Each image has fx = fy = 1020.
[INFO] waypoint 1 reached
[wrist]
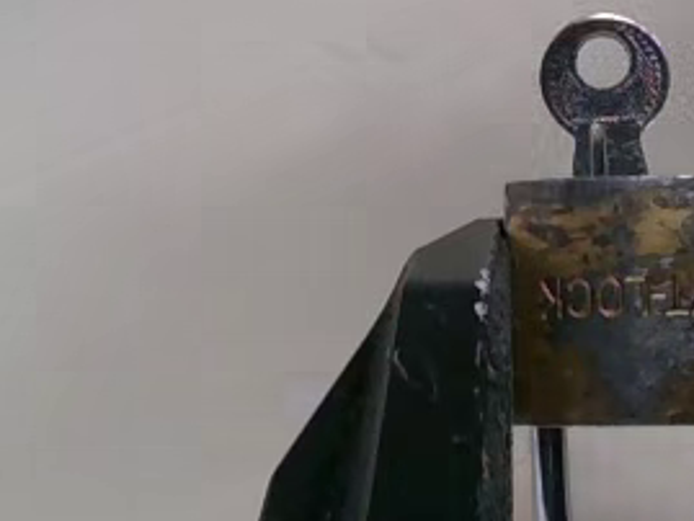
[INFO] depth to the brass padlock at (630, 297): 92 millimetres
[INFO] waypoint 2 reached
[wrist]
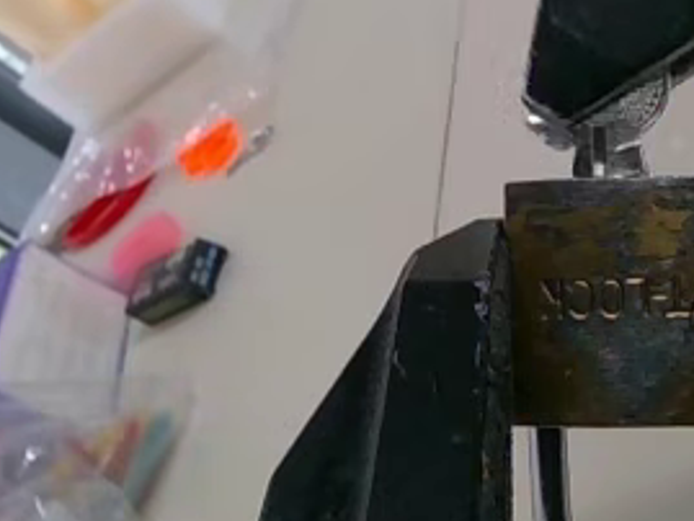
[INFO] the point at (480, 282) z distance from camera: 79 millimetres
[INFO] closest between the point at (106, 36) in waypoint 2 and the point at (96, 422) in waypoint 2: the point at (96, 422) in waypoint 2
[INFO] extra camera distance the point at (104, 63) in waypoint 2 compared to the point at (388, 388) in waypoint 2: 649 millimetres
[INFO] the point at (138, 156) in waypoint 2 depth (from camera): 647 millimetres
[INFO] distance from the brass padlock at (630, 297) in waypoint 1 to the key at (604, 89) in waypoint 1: 21 millimetres
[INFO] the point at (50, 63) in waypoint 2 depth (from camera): 729 millimetres
